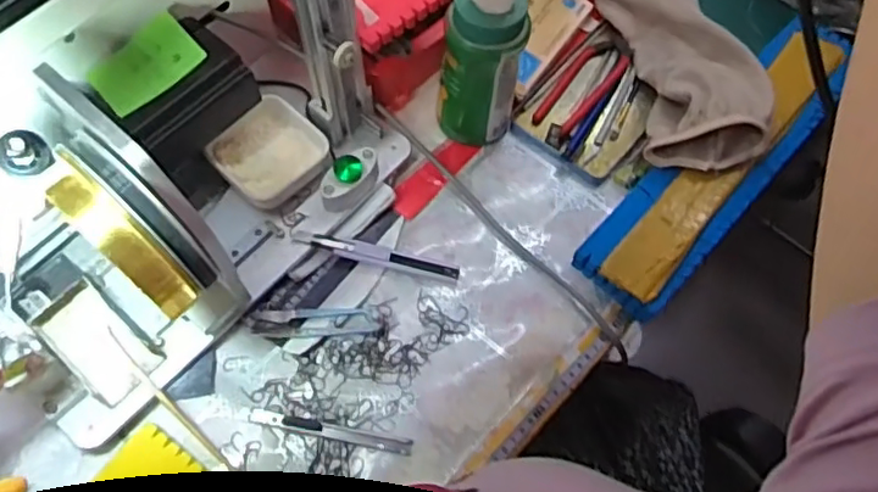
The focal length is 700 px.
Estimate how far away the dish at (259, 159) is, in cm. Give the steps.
Edges: (231, 185), (306, 118)
Actual size parallel to the image plane ≈ 8.3 cm
Size in the image = √((306 - 231)² + (185 - 118)²) = 101 px
Depth = focal length · actual size / size in the image = 700 · 8.3 / 101 = 57.5 cm
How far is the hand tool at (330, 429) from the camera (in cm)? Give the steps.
Edges: (249, 413), (412, 448)
Actual size parallel to the image plane ≈ 12.4 cm
Size in the image = √((412 - 249)² + (448 - 413)²) = 167 px
Depth = focal length · actual size / size in the image = 700 · 12.4 / 167 = 52.0 cm
